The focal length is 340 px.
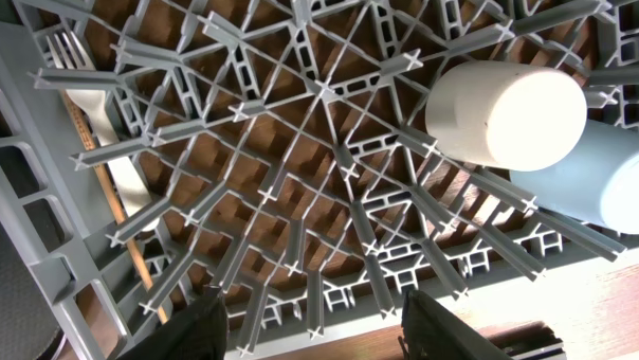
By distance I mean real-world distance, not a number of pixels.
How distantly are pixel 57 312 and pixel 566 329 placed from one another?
18.95 inches

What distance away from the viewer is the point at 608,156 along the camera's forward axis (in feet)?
0.69

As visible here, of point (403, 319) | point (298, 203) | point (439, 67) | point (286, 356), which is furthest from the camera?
point (286, 356)

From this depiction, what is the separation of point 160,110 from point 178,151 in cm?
3.8

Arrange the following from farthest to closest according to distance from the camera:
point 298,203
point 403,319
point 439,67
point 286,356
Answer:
point 286,356 → point 298,203 → point 439,67 → point 403,319

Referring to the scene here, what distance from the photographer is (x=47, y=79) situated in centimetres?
19.9

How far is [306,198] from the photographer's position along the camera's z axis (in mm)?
311

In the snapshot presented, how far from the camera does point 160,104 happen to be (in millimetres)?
278

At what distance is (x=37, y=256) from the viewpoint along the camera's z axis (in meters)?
0.22

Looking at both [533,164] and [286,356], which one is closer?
[533,164]

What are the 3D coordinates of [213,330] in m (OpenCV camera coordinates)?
(-0.026, 0.037, 0.083)

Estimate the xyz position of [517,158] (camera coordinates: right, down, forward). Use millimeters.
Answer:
(115, -13, 199)

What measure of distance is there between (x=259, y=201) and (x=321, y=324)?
11.5 centimetres

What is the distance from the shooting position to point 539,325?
1.227 ft

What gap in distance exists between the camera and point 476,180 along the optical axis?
0.29m

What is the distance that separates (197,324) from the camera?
7.2 cm

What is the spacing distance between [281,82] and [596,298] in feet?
1.31

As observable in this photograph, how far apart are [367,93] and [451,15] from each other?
0.09 m

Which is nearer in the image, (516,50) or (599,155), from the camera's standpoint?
(599,155)

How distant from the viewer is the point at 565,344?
38.6 cm

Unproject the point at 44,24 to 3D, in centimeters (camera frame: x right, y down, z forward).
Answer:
(-21.9, -12.4, 26.9)

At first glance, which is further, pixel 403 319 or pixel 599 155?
pixel 599 155

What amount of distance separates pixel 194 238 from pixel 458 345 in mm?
280
